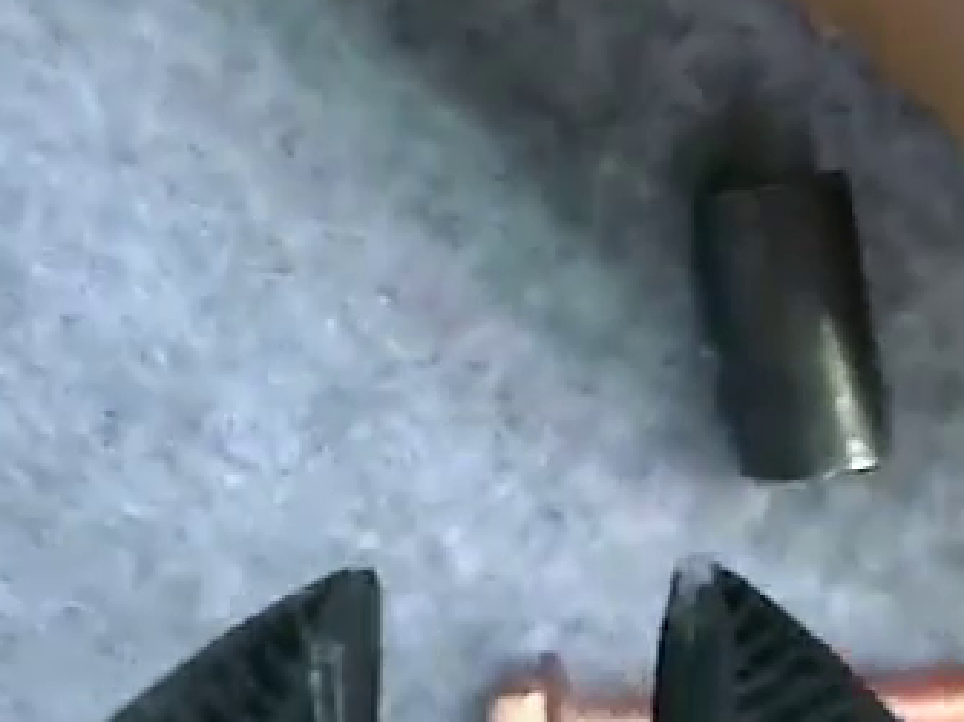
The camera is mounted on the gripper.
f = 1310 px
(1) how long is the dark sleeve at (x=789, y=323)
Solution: approximately 3.5 centimeters
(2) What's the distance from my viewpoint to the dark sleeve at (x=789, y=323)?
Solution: approximately 15.2 centimeters
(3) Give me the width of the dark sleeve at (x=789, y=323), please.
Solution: approximately 1.9 centimeters
